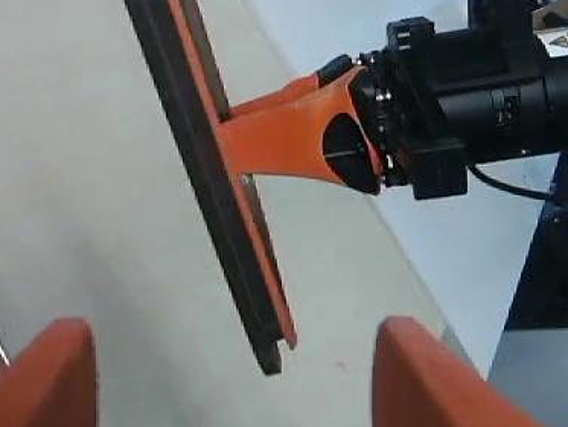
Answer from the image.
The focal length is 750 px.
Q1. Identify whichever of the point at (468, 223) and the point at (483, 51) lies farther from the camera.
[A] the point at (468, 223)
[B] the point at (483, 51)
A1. [A]

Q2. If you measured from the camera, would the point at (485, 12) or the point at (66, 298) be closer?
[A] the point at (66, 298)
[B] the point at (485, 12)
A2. [B]

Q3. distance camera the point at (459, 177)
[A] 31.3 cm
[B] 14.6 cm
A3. [A]

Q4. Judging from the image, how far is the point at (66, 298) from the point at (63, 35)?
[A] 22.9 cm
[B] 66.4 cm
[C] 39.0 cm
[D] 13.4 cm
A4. [A]

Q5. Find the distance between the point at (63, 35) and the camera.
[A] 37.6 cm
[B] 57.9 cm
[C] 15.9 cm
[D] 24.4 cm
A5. [B]

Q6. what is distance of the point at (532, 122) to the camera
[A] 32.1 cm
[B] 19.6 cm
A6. [A]

